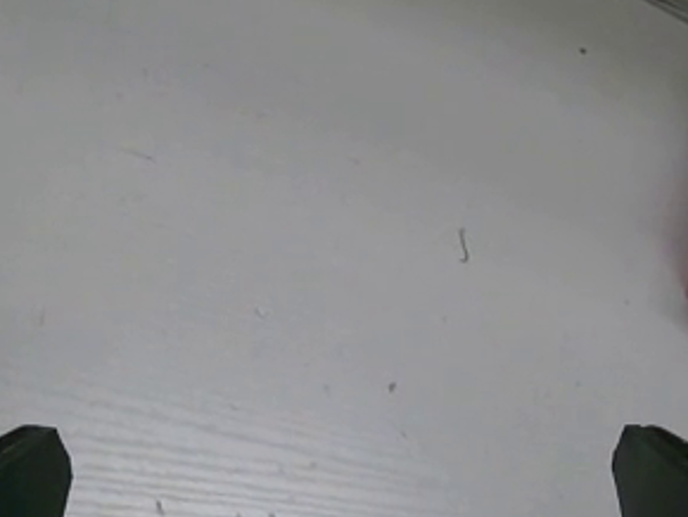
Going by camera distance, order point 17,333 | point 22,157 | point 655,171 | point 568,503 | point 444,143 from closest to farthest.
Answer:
point 17,333 → point 22,157 → point 568,503 → point 444,143 → point 655,171

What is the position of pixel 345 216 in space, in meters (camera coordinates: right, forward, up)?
(0.001, 0.428, 0.018)

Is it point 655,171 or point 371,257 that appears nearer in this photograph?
point 371,257

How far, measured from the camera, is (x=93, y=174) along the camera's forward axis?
14.62 inches

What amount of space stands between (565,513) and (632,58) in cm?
34.6

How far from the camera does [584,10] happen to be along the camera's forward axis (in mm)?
627

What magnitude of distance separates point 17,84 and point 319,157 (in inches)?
5.30

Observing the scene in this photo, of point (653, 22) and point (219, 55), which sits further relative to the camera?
point (653, 22)

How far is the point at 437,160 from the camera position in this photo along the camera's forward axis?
0.479 metres

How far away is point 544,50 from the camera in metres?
0.579

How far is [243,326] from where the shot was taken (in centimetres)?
37.2

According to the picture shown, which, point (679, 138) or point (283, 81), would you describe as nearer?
point (283, 81)

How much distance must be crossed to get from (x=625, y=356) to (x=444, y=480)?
14.9 centimetres

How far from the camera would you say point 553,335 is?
0.461m

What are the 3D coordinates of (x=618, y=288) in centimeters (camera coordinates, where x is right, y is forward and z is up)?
(15.1, 50.6, -1.7)

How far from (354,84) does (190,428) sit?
8.25 inches

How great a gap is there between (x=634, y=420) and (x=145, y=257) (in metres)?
0.259

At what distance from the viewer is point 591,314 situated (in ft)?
1.589

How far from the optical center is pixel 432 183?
46.9 cm

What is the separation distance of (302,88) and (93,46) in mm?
100

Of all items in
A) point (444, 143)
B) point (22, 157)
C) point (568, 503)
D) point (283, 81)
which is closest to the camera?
point (22, 157)

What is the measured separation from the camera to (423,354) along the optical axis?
41.2 cm

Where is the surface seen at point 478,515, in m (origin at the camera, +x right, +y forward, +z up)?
(0.057, 0.385, -0.109)
